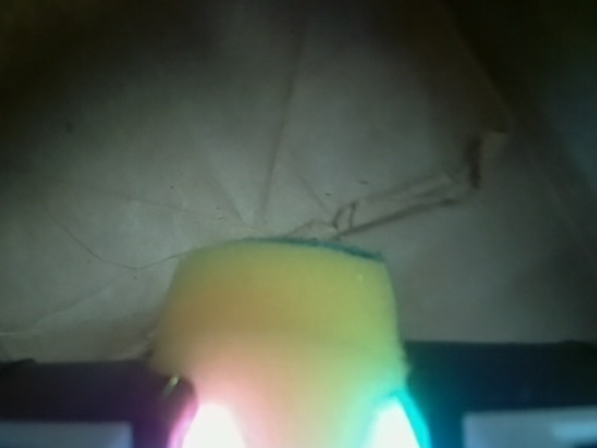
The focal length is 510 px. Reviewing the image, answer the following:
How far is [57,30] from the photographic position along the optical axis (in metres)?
0.137

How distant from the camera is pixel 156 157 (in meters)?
0.137

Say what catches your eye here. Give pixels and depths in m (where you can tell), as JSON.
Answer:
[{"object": "green sponge", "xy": [280, 313]}, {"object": "brown paper bag", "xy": [316, 127], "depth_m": 0.138}]

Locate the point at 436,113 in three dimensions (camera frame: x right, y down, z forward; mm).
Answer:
(37, -30, 138)

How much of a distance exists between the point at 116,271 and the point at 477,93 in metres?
0.110

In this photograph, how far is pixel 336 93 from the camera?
13.8 cm

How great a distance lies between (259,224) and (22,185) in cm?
6.7

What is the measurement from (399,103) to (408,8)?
0.027m

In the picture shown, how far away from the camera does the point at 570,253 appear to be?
14.3cm

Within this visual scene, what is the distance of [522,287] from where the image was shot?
0.143 meters

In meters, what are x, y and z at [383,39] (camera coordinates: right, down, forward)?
(0.023, -0.050, 0.138)

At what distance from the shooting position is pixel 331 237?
13.9cm

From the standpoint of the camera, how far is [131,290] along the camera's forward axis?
13.6cm

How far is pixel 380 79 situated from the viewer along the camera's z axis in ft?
0.453

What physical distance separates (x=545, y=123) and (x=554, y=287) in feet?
0.149
